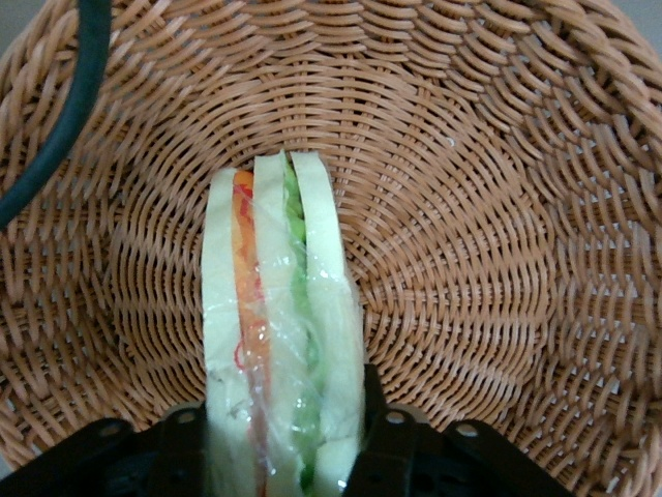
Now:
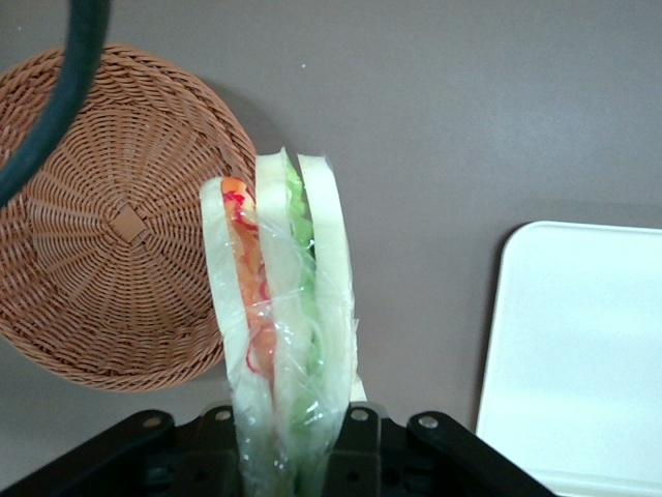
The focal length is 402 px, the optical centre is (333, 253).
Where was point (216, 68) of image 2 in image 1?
hidden
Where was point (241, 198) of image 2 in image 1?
moved
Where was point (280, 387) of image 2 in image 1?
moved
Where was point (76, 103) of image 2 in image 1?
moved
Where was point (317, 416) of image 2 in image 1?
moved
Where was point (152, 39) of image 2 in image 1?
out of view
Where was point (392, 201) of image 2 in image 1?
out of view
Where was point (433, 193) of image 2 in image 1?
out of view
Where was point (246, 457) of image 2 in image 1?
on the gripper
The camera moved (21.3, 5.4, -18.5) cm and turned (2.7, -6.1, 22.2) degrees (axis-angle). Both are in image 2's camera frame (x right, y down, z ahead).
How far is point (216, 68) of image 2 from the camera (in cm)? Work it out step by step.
Match in image 1: hidden, so can't triangulate
Estimated depth ≈ 35.6 cm
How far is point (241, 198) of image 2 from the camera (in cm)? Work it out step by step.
Match in image 1: it moved, so can't triangulate
Estimated depth ≈ 13.2 cm
